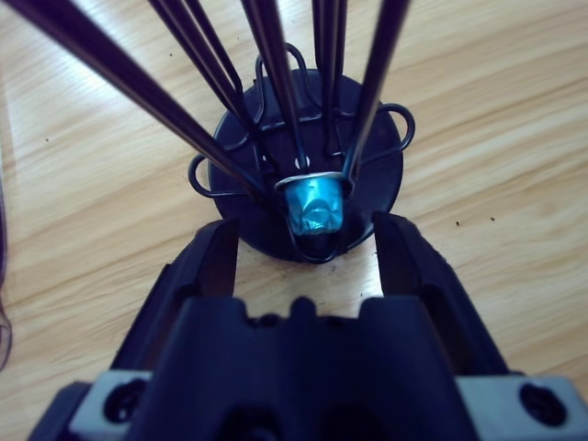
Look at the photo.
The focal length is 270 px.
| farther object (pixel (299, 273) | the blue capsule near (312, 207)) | Pixel (299, 273) |
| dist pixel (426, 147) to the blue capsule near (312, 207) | 8.7 cm |
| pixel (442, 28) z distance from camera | 16.3 cm |
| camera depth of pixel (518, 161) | 15.4 cm |
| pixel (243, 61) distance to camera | 17.1 cm |
